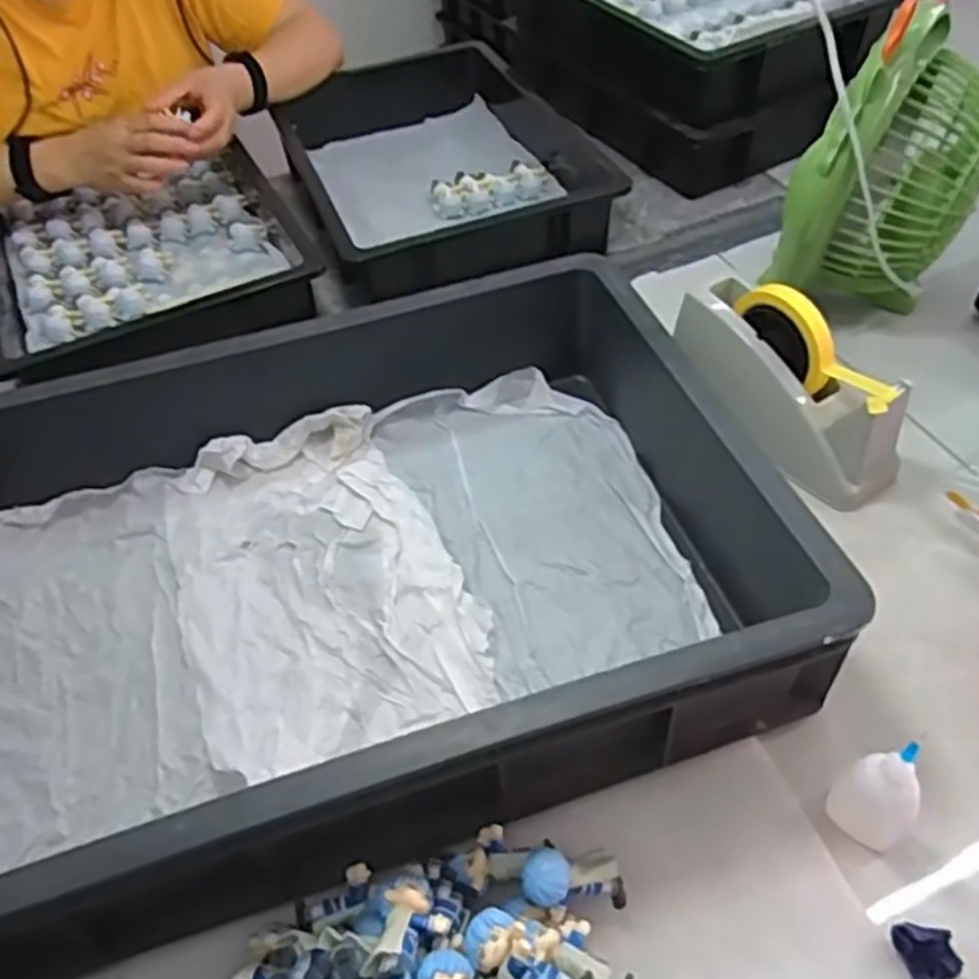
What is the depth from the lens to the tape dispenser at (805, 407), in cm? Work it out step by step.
Opposite edges: (684, 294), (896, 478)
Physical size across the view ~ 23.4 cm
Size in the image = sqrt((896 - 684)**2 + (478 - 294)**2) = 281 px
Focal length ~ 800 px
Distance from the camera = focal length * physical size / size in the image = 800 * 23.4 / 281 = 66.6 cm
